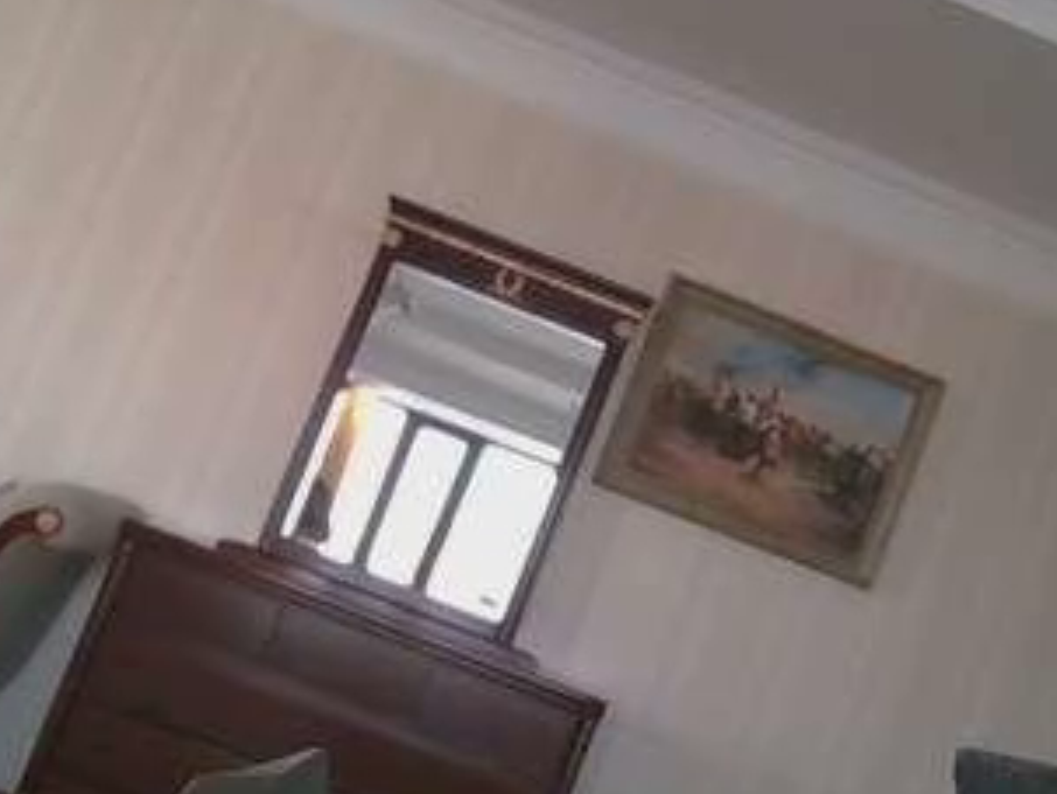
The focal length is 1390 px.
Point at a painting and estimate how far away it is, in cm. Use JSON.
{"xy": [778, 435], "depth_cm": 375.2}
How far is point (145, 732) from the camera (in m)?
3.082
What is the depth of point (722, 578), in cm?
370.9
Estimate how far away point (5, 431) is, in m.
3.577
